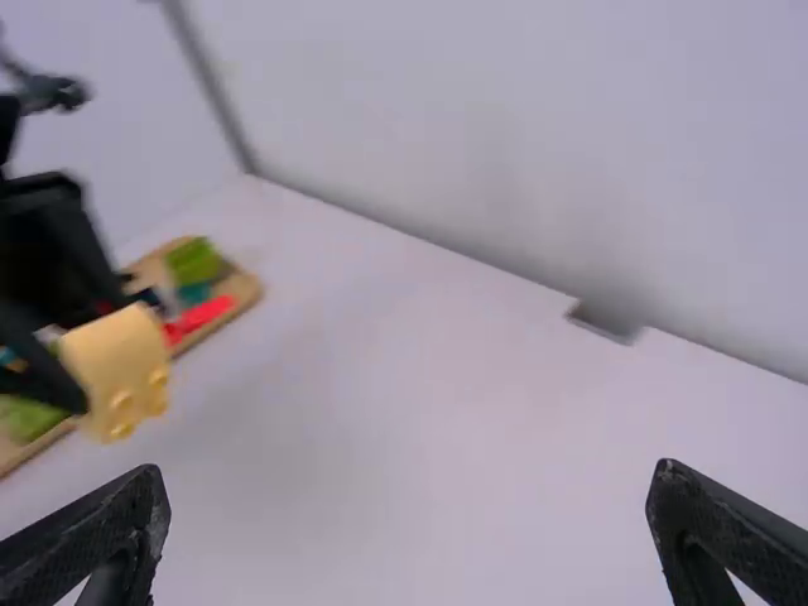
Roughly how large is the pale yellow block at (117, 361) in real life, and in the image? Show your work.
Real size ~ 4.4 cm
Endpoints: (102, 318), (138, 422)
Size in the image = sqrt((138 - 102)**2 + (422 - 318)**2) = 110 px
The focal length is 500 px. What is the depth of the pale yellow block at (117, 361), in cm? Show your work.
Depth = focal length * real size / size in the image = 500 * 4.4 / 110 = 20.0 cm
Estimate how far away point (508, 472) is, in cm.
35.4
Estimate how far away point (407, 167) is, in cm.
56.2
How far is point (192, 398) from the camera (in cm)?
48.9
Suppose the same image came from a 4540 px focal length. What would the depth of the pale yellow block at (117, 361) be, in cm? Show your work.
Depth = focal length * real size / size in the image = 4540 * 4.4 / 110 = 181.6 cm
